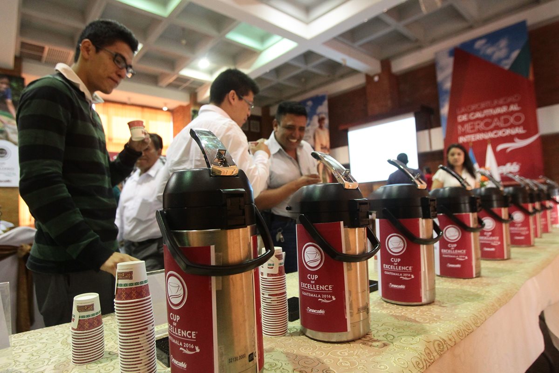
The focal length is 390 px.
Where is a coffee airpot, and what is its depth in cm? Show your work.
Location: (333, 255)
Edge pixels: (329, 155), (337, 341)
Size in the image = √((337 - 329)² + (341 - 155)²) = 186 px
Actual size ≈ 35.1 cm
Distance from the camera = focal length × actual size / size in the image = 390 × 35.1 / 186 = 73.6 cm
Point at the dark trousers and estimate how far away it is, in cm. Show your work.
Location: (68, 289)
Edge pixels: (37, 299), (114, 285)
Size in the image = √((114 - 37)² + (299 - 285)²) = 78 px
Actual size ≈ 24.1 cm
Distance from the camera = focal length × actual size / size in the image = 390 × 24.1 / 78 = 120.5 cm
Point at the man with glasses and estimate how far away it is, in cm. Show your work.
Location: (75, 171)
Edge pixels: (64, 321), (86, 26)
Size in the image = √((86 - 64)² + (321 - 26)²) = 296 px
Actual size ≈ 89.4 cm
Distance from the camera = focal length × actual size / size in the image = 390 × 89.4 / 296 = 117.8 cm
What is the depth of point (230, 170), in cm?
60.9
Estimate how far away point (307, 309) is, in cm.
76.2
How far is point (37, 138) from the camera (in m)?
1.05
